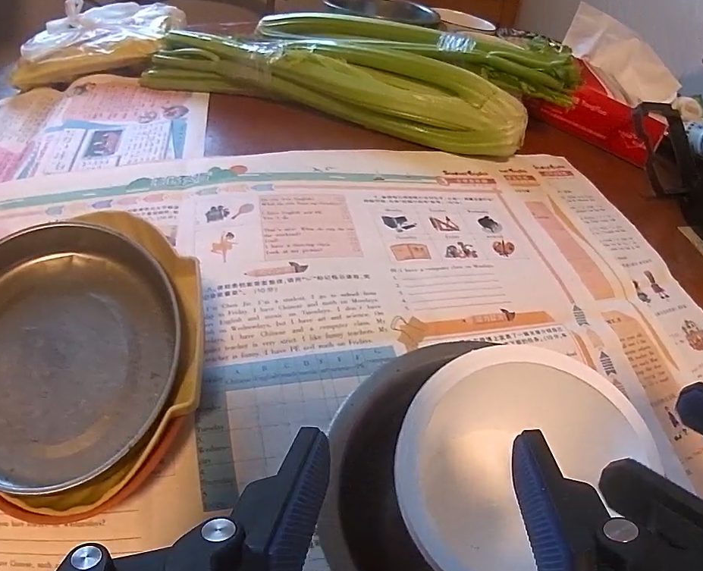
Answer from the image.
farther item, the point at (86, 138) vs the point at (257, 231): The point at (86, 138)
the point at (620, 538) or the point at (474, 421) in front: The point at (620, 538)
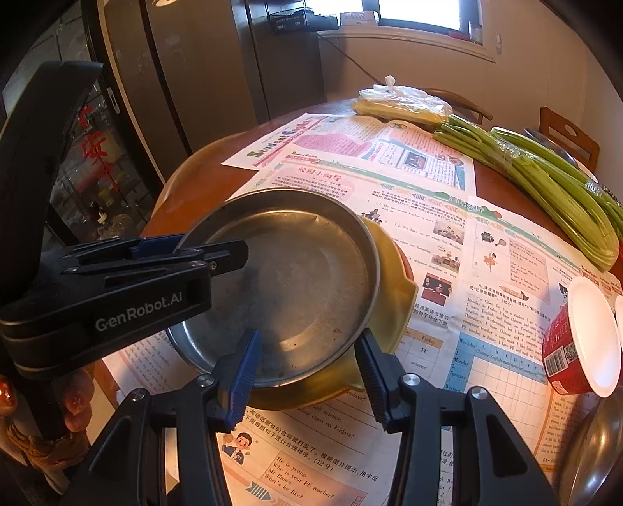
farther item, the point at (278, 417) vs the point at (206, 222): The point at (206, 222)
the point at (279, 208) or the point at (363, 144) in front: The point at (279, 208)
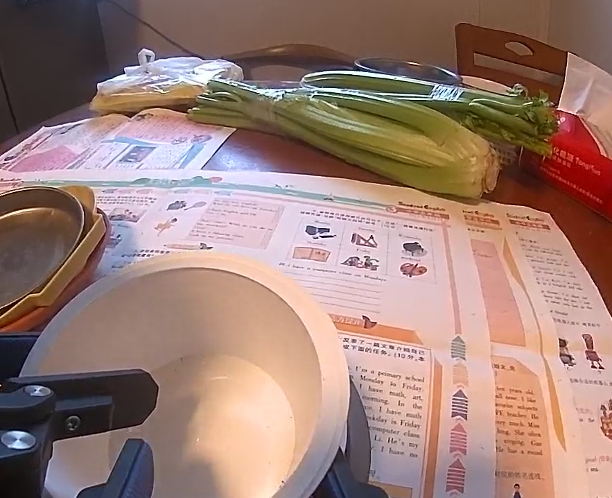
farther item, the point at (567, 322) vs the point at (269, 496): The point at (567, 322)
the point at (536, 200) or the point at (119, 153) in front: The point at (536, 200)
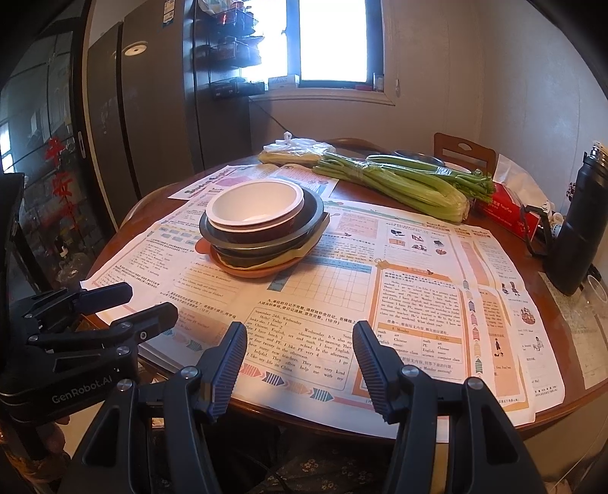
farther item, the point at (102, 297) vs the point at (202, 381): The point at (102, 297)
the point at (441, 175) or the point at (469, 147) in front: The point at (441, 175)
